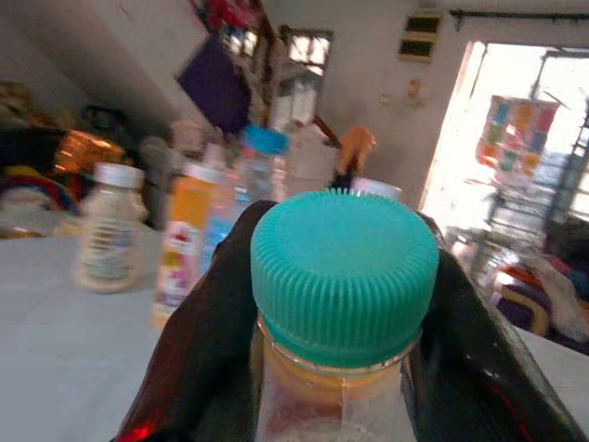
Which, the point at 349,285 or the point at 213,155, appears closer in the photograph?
the point at 349,285

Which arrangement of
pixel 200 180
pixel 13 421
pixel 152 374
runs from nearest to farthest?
pixel 152 374 → pixel 13 421 → pixel 200 180

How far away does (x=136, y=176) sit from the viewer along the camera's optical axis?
41.3 centimetres

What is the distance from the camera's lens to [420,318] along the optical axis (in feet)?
0.201

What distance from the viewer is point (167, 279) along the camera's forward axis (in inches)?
13.82

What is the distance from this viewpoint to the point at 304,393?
2.67 inches

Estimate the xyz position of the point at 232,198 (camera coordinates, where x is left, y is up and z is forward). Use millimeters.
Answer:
(45, 17, 277)

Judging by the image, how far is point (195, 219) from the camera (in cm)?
33.8

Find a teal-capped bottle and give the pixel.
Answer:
(343, 276)

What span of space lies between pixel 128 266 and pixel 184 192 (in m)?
0.144

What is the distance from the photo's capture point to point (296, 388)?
67 millimetres

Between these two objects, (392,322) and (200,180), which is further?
(200,180)

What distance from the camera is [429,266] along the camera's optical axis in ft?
0.198

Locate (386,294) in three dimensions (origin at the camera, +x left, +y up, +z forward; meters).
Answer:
(-0.014, -0.011, 0.056)

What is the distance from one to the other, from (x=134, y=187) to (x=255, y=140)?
205 mm

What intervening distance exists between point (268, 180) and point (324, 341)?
223mm

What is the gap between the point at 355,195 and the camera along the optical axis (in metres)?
0.075

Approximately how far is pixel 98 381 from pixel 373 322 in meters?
0.303
